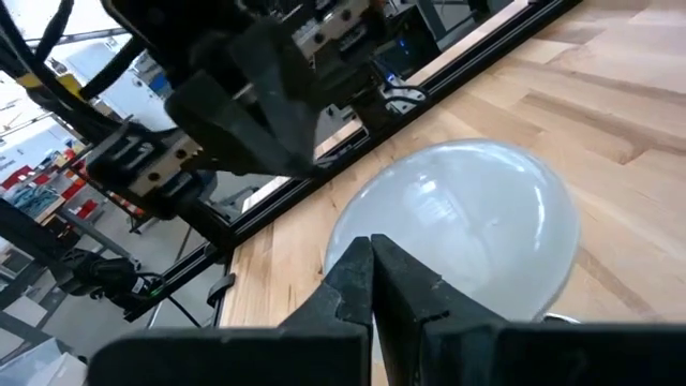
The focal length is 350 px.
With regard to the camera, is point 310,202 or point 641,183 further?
point 310,202

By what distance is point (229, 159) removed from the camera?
0.611 feet

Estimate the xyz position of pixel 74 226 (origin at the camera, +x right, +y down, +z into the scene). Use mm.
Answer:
(-2837, 367, 3673)

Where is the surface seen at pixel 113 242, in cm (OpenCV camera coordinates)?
(-241.6, 53.4, 366.2)

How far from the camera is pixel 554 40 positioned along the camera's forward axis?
0.503m

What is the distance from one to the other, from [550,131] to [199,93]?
1.181 ft

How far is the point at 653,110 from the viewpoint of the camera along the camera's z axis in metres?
0.314

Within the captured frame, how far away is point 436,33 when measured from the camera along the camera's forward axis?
2.940 metres

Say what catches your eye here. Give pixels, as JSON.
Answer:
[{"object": "frosted dome", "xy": [471, 219]}]

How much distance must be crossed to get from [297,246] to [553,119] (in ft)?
1.203

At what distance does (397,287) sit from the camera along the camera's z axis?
0.073 m

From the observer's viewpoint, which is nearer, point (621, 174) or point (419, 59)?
point (621, 174)

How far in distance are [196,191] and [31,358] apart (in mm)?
3258

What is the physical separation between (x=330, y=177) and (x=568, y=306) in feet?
1.422

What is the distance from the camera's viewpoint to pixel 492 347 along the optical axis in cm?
3.8

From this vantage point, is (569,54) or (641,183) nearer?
(641,183)

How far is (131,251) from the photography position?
369.1cm

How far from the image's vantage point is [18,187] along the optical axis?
354.0 cm
